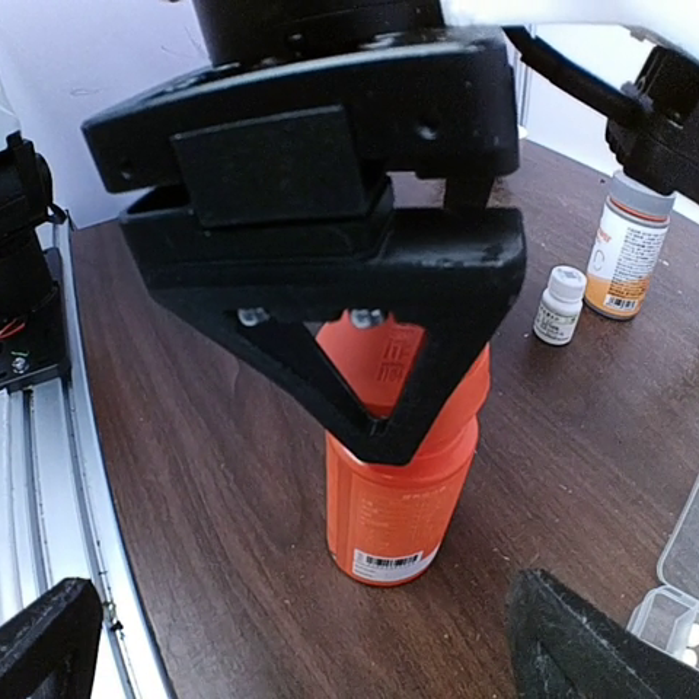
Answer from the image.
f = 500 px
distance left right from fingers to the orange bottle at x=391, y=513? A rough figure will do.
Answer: Laterally, the orange bottle at x=391, y=513 lies away from the gripper tips by 3cm right.
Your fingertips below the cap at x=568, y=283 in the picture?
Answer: Yes.
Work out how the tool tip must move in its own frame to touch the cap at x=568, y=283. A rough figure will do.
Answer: Reaching the cap at x=568, y=283 means the fingers travel 18cm right, 1cm up and 22cm forward.
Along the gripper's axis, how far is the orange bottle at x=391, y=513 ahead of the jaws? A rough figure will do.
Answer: The orange bottle at x=391, y=513 lies ahead of the gripper tips, along the gripper axis, by 6cm.
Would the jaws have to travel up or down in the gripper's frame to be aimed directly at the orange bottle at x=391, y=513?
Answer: In gripper coordinates, the vertical direction toward the orange bottle at x=391, y=513 is down.
